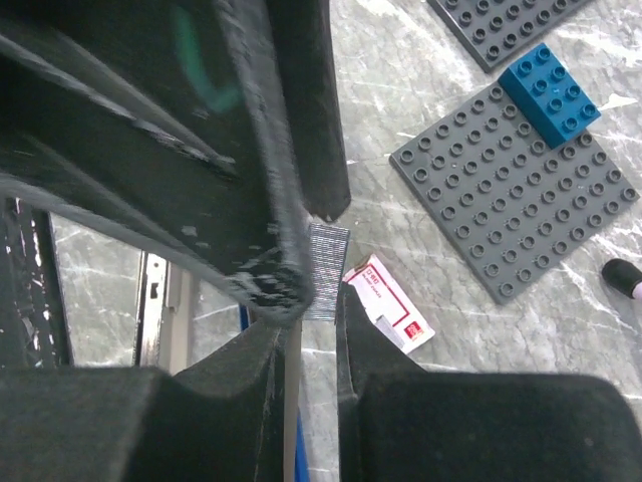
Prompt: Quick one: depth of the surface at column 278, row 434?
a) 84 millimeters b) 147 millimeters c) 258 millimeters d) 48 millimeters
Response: a

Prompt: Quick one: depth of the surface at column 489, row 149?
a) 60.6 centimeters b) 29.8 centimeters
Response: b

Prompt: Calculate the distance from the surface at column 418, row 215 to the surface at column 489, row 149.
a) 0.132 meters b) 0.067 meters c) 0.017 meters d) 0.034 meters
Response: b

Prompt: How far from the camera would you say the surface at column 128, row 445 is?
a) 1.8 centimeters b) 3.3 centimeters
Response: b

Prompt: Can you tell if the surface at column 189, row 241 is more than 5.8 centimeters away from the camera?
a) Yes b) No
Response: a

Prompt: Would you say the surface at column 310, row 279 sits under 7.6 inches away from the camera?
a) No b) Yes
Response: b

